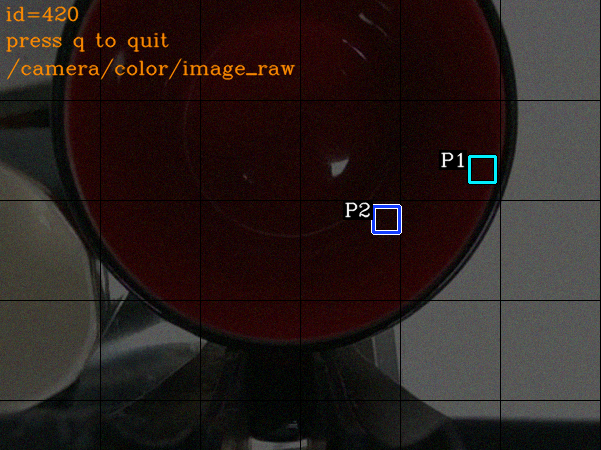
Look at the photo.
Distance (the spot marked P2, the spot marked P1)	3.3cm
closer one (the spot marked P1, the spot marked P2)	The spot marked P1
